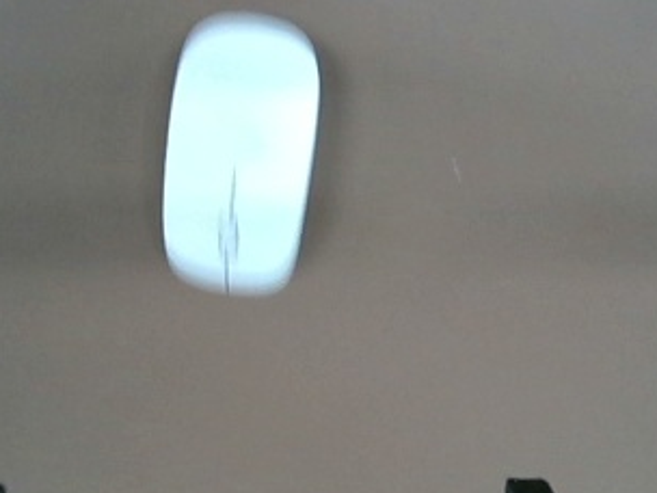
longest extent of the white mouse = 120 mm.
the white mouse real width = 60 mm.
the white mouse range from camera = 338 mm.
